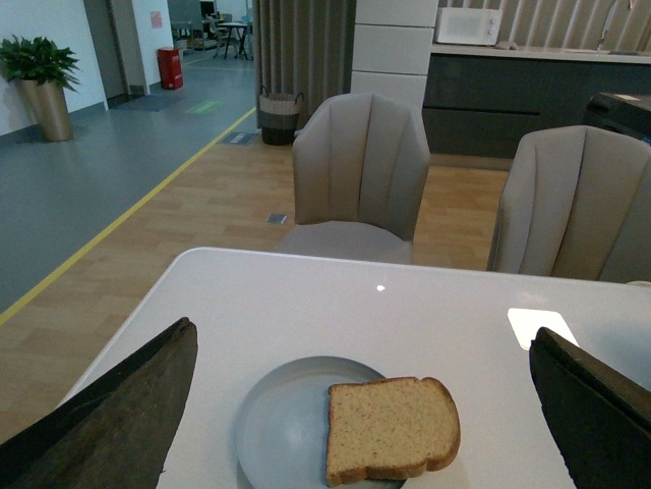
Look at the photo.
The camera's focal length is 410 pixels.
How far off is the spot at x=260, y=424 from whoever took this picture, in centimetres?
46.6
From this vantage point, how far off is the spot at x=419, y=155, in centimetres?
110.7
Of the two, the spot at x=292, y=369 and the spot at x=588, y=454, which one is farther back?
spot at x=292, y=369
